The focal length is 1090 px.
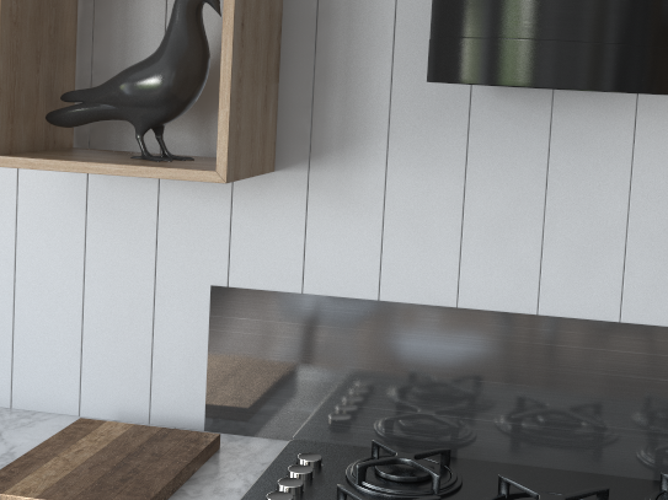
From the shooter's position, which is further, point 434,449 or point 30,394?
point 30,394

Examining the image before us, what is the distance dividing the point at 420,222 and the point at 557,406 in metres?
0.43

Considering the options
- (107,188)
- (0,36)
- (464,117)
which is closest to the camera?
(0,36)

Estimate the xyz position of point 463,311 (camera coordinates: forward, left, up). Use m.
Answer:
(2.08, -0.25, -0.12)

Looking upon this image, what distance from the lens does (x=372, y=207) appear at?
210 cm

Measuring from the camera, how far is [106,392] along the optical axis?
7.46ft

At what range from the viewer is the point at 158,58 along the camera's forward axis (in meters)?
1.95

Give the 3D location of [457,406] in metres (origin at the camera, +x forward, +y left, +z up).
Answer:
(2.11, -0.24, -0.30)

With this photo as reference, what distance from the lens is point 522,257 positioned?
2043mm

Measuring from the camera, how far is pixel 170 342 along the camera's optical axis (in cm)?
223

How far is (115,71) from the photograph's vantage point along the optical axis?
217cm

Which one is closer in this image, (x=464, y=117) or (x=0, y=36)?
(x=0, y=36)

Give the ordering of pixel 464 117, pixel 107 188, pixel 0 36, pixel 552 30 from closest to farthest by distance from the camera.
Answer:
pixel 552 30 → pixel 0 36 → pixel 464 117 → pixel 107 188

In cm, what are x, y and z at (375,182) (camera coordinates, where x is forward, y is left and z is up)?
(209, -8, 13)

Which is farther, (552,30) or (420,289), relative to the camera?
(420,289)

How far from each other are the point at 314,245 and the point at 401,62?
395mm

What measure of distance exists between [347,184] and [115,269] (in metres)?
0.51

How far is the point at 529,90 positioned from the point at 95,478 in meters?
1.03

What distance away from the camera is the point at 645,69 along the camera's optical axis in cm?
160

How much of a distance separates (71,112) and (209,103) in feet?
0.88

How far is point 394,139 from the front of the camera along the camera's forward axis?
207 cm

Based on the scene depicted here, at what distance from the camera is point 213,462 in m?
2.06

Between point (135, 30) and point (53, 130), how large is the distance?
26 centimetres
